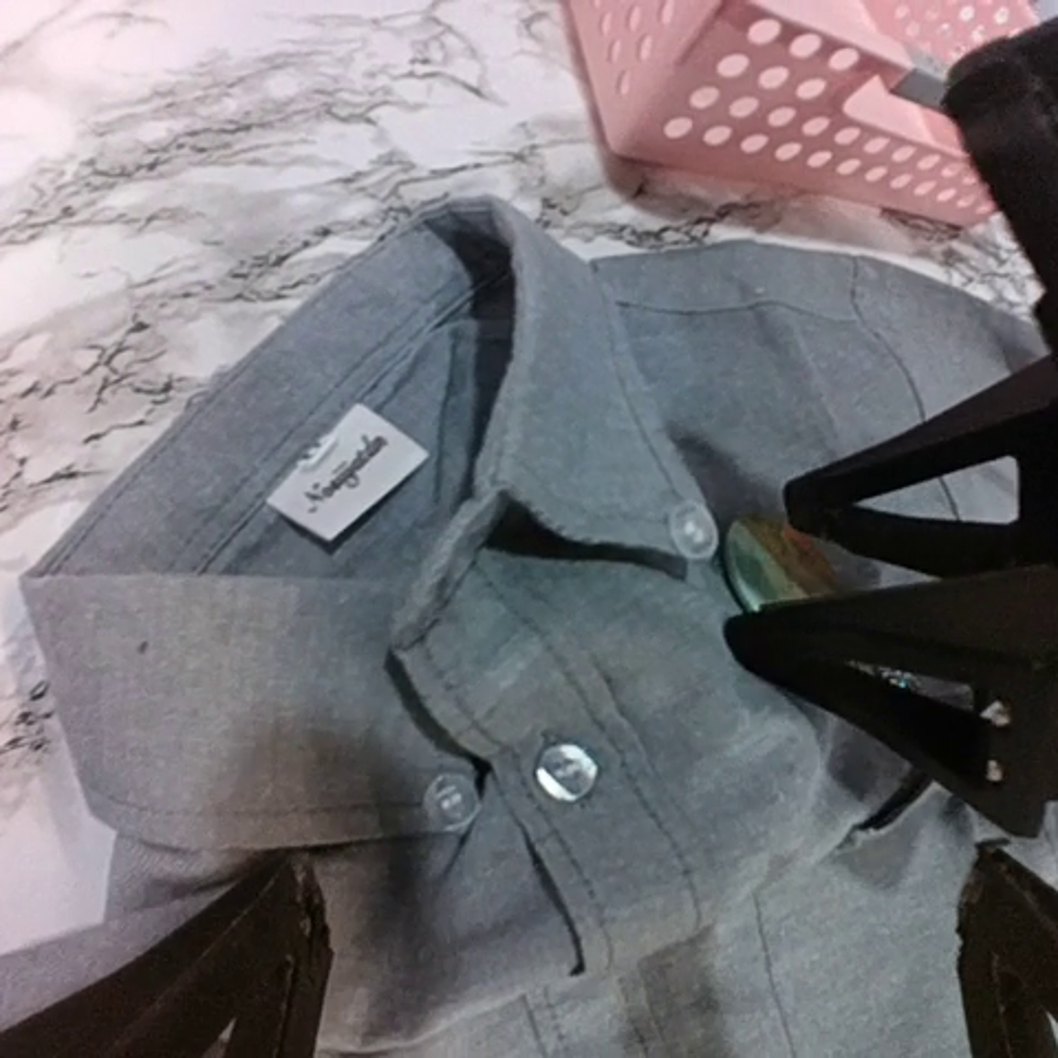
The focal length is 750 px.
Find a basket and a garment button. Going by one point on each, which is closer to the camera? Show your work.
Basket: at (787, 93), depth: about 20.0 cm
Garment button: at (567, 772), depth: about 14.3 cm
Comparison: 14.3 < 20.0
Closer to the camera: garment button
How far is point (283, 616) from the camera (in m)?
0.122
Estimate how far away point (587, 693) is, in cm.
13.9
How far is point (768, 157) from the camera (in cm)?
23.5
